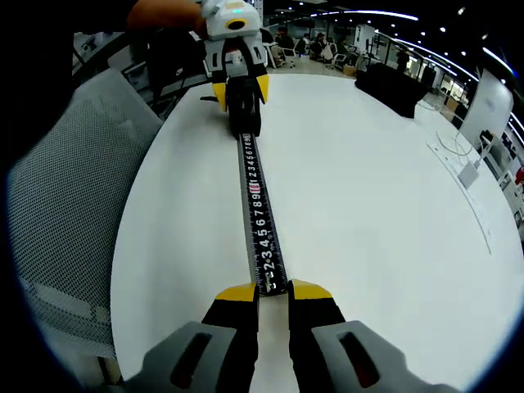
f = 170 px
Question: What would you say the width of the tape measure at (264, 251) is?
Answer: Approx. 2.4 cm

